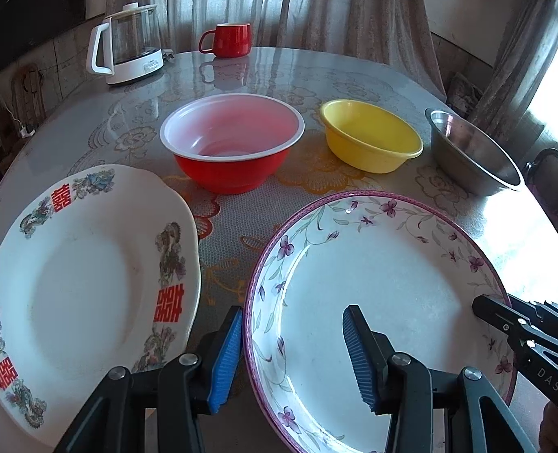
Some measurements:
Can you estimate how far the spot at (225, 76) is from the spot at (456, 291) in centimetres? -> about 45.7 centimetres
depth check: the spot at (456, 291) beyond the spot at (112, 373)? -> yes
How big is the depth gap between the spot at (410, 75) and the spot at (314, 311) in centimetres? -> about 121.2 centimetres
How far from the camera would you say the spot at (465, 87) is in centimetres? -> about 161.6 centimetres
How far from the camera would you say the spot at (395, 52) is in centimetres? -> about 123.1 centimetres
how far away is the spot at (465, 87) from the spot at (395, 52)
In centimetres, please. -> about 109.0 centimetres
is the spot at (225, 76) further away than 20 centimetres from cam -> yes
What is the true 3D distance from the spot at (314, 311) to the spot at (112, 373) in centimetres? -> about 11.3 centimetres
